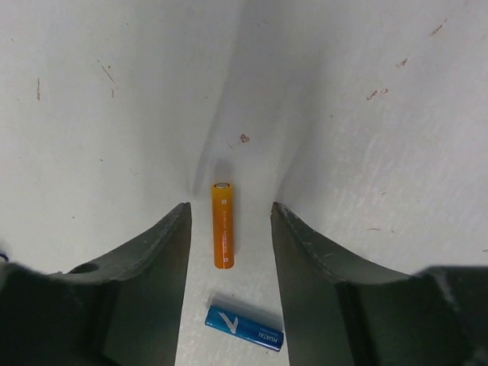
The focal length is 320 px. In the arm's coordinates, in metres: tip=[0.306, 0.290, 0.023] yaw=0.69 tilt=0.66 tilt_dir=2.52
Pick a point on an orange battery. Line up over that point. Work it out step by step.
Orange battery: pixel (222, 190)
Spot straight below the gripper: (230, 210)
Gap right in the picture ≈ -0.004 m
Gap up in the picture ≈ 0.010 m
Picture right, in the arm's axes = (cos(yaw), sin(yaw)) = (cos(0.69), sin(0.69)) = (0.771, 0.637)
Picture up, in the arm's axes = (-sin(yaw), cos(yaw)) = (-0.637, 0.771)
Move = gap right × picture right + gap up × picture up = -0.004 × (0.771, 0.637) + 0.010 × (-0.637, 0.771) = (-0.009, 0.005) m
Goal = tip + move = (0.306, 0.290) + (-0.009, 0.005) = (0.297, 0.295) m
Length of the move = √((-0.009)² + 0.005²) = 0.010 m
Lined up before moving (within 0.02 m)? 0.010 < 0.02, so yes
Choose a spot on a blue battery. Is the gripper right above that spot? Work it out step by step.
Blue battery: pixel (222, 319)
Spot straight below the gripper: (230, 210)
Gap right in the picture ≈ -0.006 m
Gap up in the picture ≈ -0.065 m
Picture right, in the arm's axes = (cos(yaw), sin(yaw)) = (cos(0.69), sin(0.69)) = (0.771, 0.637)
Picture up, in the arm's axes = (-sin(yaw), cos(yaw)) = (-0.637, 0.771)
Move = gap right × picture right + gap up × picture up = -0.006 × (0.771, 0.637) + (-0.065) × (-0.637, 0.771) = (0.037, -0.054) m
Goal = tip + move = (0.306, 0.290) + (0.037, -0.054) = (0.343, 0.236) m
Length of the move = √(0.037² + (-0.054)²) = 0.065 m
Lined up (within 0.02 m)? 0.065 ≥ 0.02, so no
